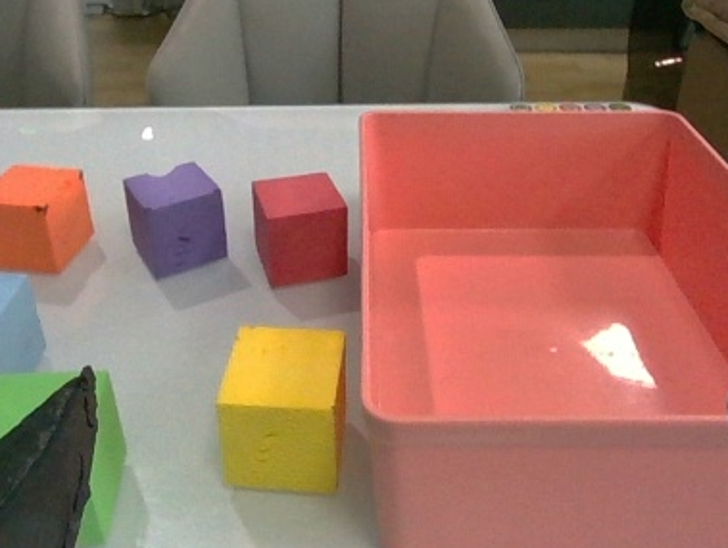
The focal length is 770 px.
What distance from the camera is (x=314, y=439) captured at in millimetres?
390

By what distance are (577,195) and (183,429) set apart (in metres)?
0.356

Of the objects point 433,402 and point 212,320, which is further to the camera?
point 212,320

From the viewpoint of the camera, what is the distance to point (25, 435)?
85 mm

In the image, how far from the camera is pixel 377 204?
62.1cm

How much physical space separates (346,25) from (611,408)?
73.6 cm

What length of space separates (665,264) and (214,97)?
63.8 centimetres

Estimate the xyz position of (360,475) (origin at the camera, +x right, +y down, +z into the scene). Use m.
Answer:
(-0.003, 0.110, 0.428)

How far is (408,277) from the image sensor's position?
0.580m

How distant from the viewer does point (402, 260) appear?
0.599m

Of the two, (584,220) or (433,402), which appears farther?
(584,220)

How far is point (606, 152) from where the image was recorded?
0.596 metres

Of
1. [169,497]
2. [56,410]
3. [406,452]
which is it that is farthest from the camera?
[169,497]

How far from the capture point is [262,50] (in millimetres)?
1040

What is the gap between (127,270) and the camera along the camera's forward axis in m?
0.590

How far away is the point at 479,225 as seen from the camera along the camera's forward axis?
634 mm

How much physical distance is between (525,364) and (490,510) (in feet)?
0.541

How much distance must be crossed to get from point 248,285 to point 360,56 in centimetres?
57.7

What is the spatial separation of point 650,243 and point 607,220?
1.45 inches

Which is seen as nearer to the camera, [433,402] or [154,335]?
[433,402]

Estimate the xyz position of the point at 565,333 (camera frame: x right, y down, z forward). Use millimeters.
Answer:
(135, 39, 529)

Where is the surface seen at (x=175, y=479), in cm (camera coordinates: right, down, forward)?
(-10.4, 11.2, 42.3)

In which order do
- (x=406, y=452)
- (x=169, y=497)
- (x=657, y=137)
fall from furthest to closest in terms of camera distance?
(x=657, y=137) → (x=169, y=497) → (x=406, y=452)
